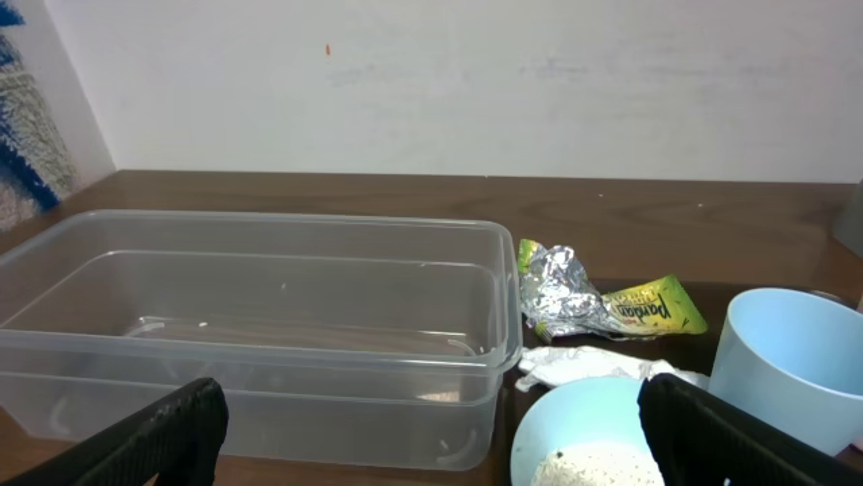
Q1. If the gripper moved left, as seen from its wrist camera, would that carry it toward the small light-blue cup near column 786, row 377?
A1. no

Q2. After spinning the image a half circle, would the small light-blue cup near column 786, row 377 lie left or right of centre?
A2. left

